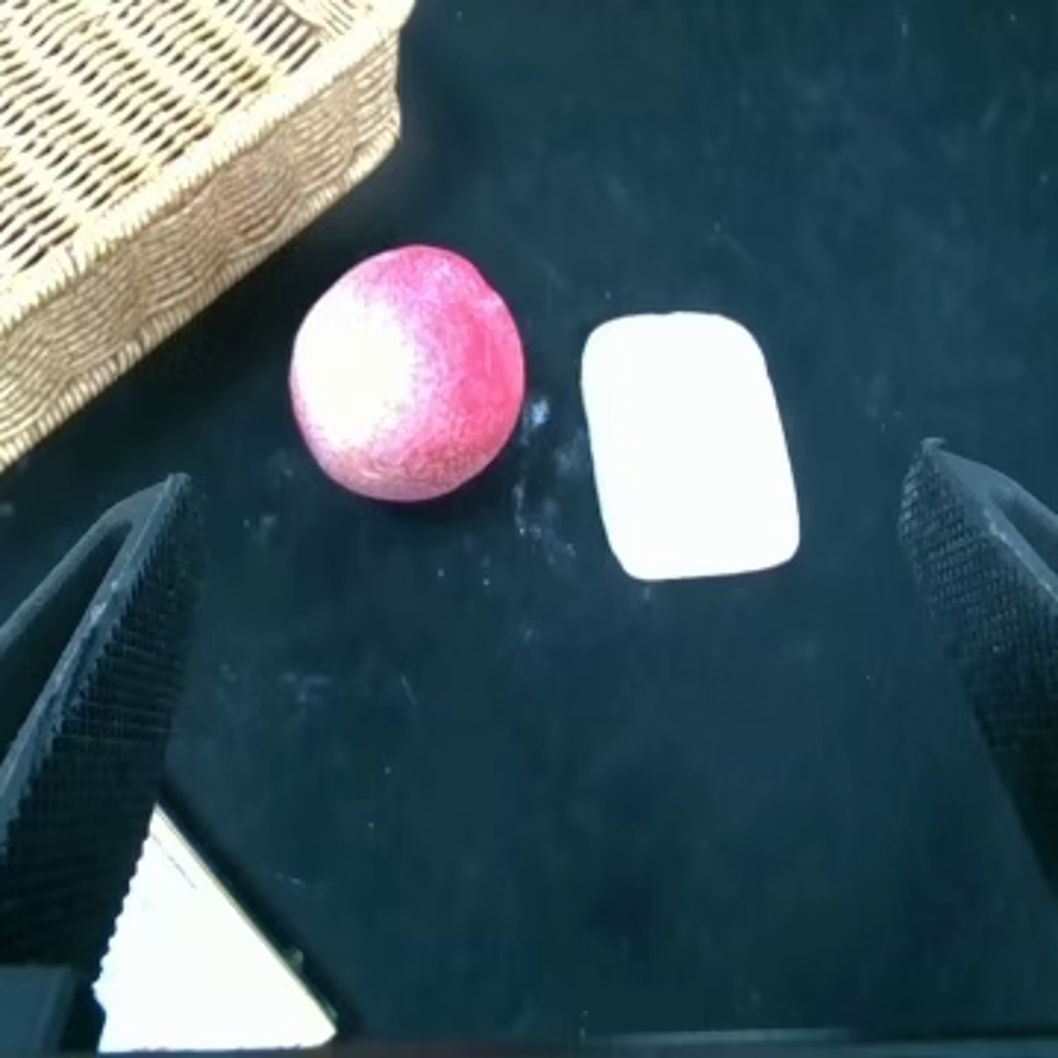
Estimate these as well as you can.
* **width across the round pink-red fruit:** 6.4cm
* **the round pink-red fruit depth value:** 24.7cm
